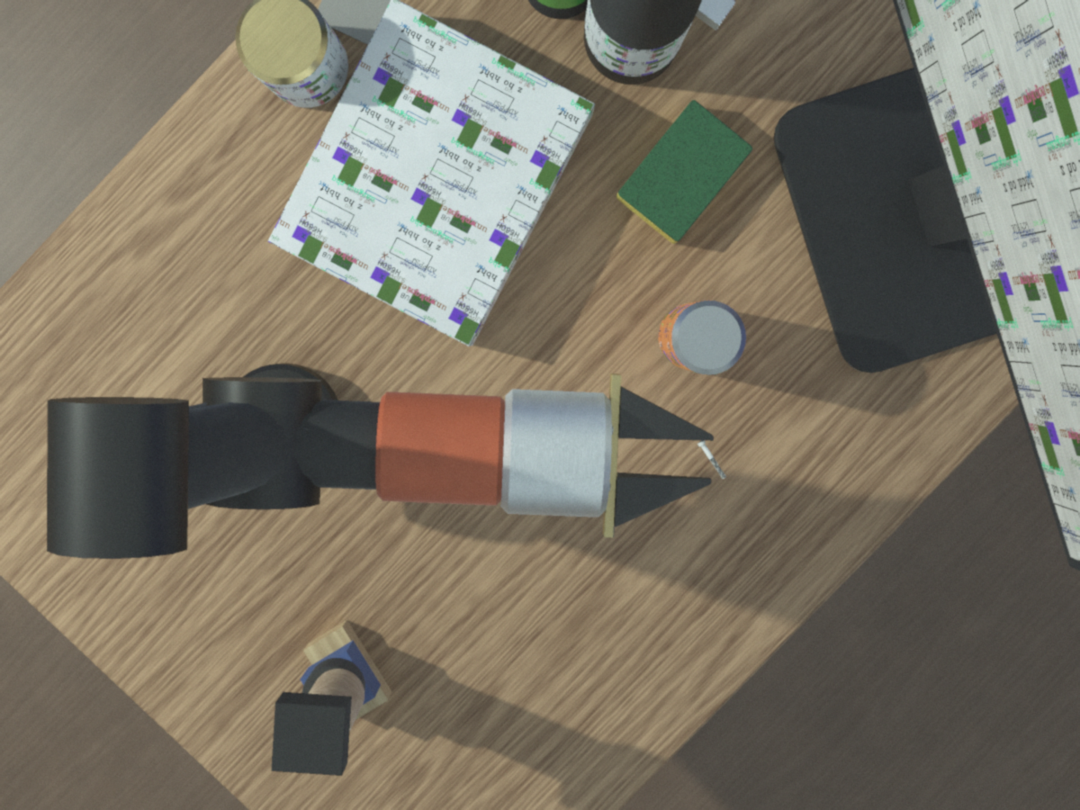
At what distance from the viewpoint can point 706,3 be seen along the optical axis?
1.172 meters

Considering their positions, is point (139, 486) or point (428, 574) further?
point (428, 574)

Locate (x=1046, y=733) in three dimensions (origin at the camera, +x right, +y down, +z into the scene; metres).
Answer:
(0.641, 0.415, 1.915)

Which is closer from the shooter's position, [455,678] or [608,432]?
[608,432]

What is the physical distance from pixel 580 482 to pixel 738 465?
359 millimetres

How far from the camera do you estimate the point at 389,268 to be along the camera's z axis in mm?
1143

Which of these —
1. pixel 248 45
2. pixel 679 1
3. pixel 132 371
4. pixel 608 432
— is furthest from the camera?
pixel 132 371

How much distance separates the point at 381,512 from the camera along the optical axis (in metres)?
1.215

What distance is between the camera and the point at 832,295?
119.6 cm

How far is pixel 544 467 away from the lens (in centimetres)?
87.8

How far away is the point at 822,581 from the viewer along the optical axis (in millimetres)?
1218

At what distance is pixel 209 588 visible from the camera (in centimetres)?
121.9

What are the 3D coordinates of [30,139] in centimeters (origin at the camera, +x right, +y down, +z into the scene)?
(-63.3, -32.9, 187.9)

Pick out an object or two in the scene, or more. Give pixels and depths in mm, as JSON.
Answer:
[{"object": "sponge", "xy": [684, 172], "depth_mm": 1166}, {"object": "can", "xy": [292, 50], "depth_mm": 1076}]

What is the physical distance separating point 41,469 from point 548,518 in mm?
409

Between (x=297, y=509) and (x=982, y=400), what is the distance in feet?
1.823

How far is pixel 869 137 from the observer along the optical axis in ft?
3.902

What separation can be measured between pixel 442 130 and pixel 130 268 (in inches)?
11.01
